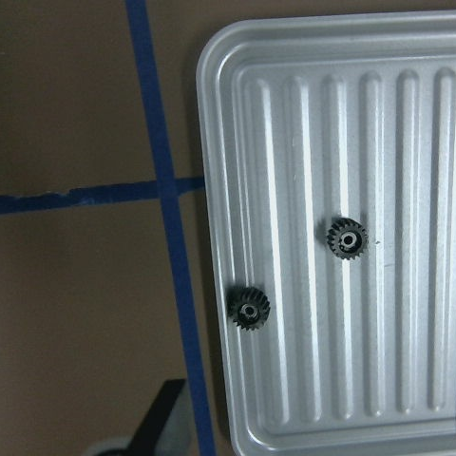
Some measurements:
vertical aim offset for the bearing gear at <348, 237>, gripper frame (cm; count down as positive)	-4
the bearing gear at <348, 237> L-R distance from jaws (cm; positive means left)	-2
the bearing gear at <348, 237> depth along approach from the gripper tips (cm)	9
